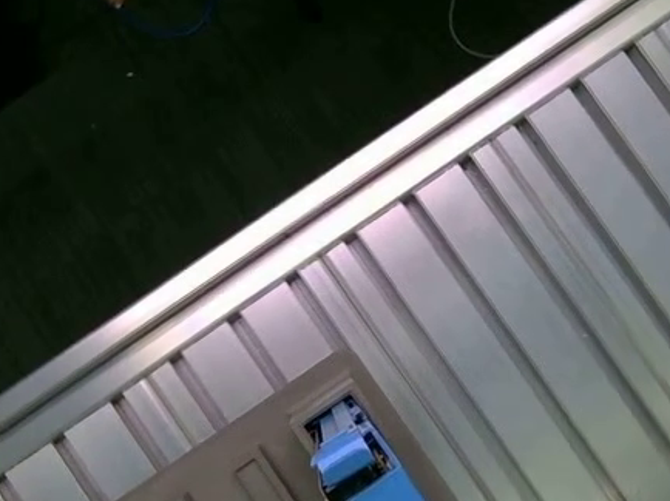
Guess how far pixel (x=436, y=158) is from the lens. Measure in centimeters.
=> 35.6 centimeters
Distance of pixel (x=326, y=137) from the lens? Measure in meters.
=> 1.172 meters
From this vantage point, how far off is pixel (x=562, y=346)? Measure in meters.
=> 0.344 meters
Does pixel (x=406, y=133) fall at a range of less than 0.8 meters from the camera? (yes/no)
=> Yes
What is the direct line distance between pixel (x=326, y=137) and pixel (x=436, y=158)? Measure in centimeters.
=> 83.4 centimeters
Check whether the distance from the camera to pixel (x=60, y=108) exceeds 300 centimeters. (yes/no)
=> No
